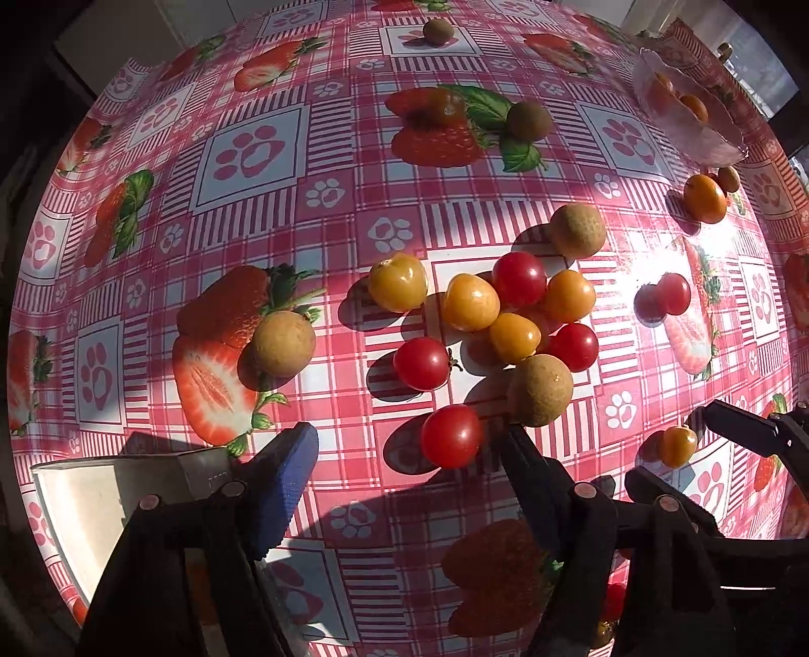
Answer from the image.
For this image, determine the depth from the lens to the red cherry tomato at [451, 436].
10.4 cm
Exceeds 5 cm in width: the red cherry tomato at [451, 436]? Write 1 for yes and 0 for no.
0
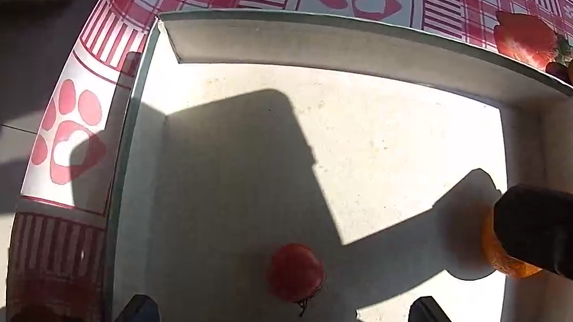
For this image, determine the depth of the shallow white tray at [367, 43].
13.2 cm
